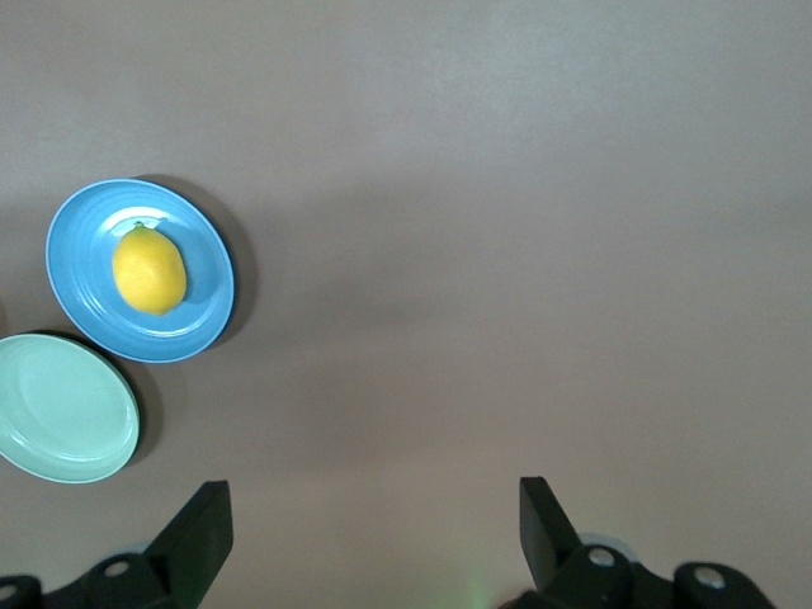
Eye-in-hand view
Query: Edge to edge, how wide is the lemon in cm?
Result: About 7.8cm.
Query: Measure the width of the blue plate from the image. Give it in cm.
Result: About 19.5cm.
Query: Please compute the straight-line distance between the blue plate near [80, 235] and the lemon near [149, 270]. Give it in cm.
Result: About 11.1cm.
Query: Camera-to-blue plate range in cm?
Result: About 50.6cm.
